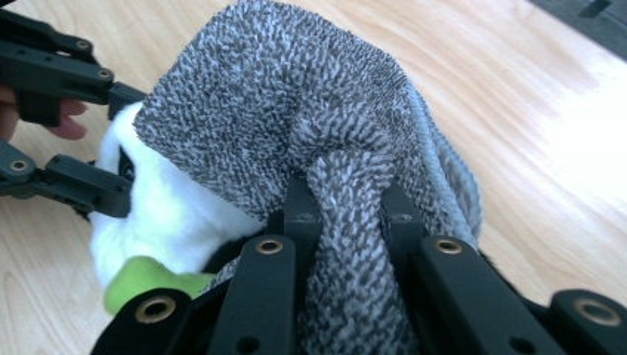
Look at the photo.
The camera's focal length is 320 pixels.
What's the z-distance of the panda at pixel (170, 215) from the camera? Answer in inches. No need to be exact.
5
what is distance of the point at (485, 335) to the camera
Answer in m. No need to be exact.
0.05
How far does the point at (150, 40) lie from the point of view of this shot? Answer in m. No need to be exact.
0.29
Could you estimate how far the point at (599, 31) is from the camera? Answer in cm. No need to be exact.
112
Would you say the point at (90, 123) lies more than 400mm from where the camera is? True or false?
false
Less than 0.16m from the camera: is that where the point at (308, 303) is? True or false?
true
